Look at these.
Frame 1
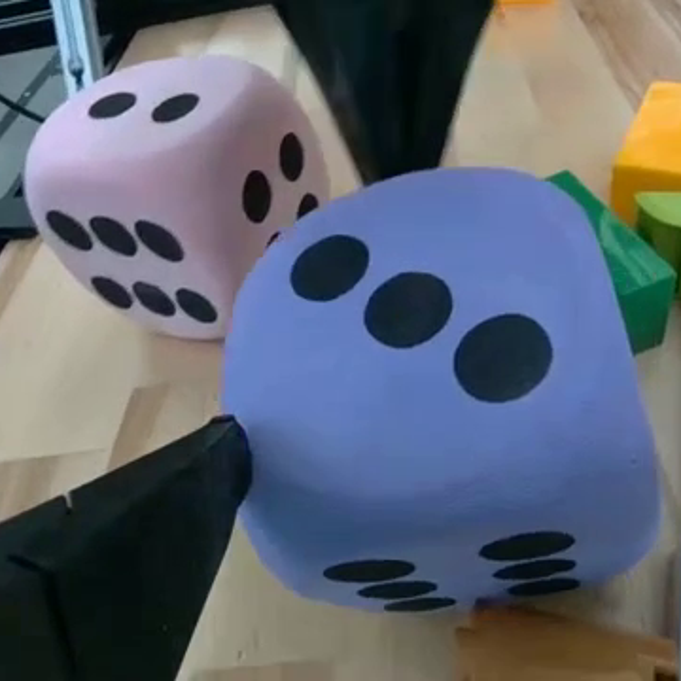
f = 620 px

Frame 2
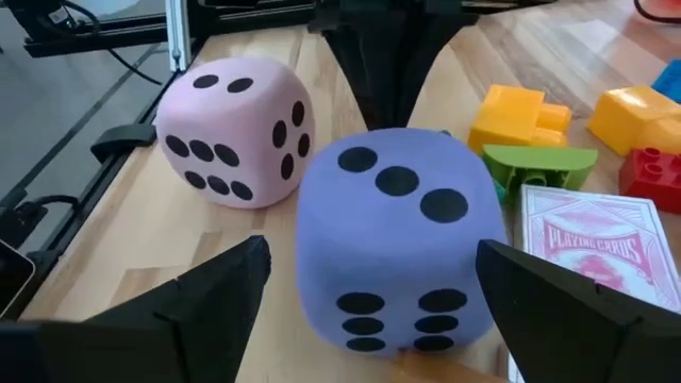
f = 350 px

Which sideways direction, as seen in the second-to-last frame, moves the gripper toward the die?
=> left
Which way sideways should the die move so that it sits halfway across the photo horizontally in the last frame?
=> right
